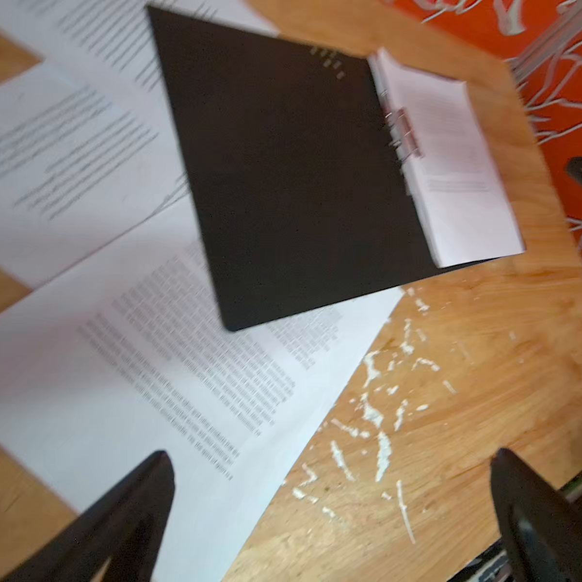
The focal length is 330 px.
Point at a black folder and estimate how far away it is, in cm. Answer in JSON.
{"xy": [314, 237], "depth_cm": 33.2}
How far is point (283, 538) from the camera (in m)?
0.243
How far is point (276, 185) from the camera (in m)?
0.327
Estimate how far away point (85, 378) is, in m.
0.213
